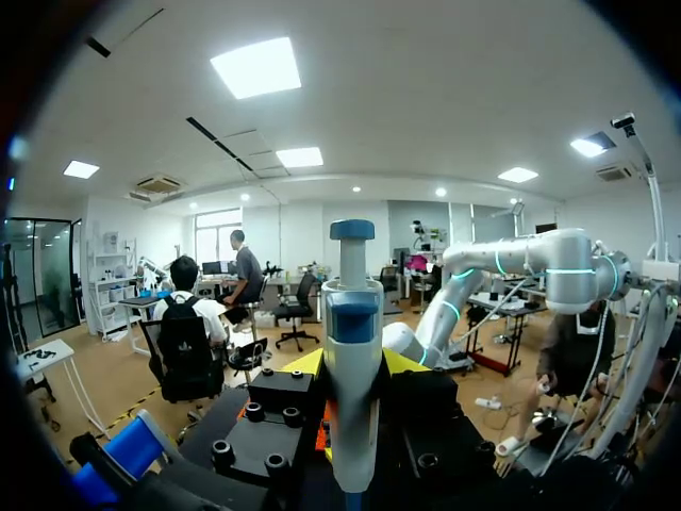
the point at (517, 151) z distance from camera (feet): 7.4
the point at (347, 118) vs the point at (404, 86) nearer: point at (404, 86)
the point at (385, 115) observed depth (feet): 6.3
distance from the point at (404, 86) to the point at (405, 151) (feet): 4.7
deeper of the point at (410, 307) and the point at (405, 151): point at (410, 307)
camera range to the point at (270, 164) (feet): 9.9
